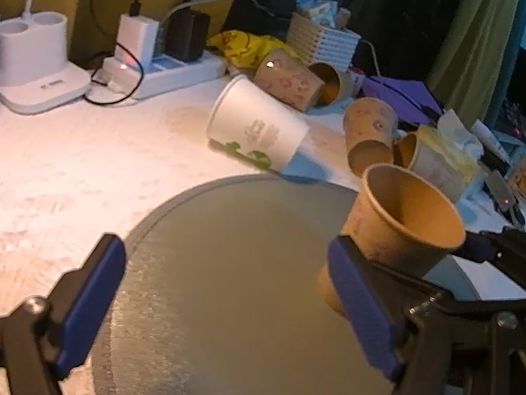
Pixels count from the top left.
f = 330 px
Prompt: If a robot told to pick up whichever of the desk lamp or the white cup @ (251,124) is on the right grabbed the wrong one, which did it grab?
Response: the desk lamp

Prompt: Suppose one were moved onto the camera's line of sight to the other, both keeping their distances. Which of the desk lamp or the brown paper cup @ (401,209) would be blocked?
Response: the desk lamp

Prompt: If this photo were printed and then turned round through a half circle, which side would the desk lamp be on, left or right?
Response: right

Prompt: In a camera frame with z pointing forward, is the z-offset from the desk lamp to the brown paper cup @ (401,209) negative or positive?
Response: negative

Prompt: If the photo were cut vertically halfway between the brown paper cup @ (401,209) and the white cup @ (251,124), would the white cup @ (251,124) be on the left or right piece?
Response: left

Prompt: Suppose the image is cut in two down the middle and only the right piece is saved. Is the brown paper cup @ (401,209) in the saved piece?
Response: yes

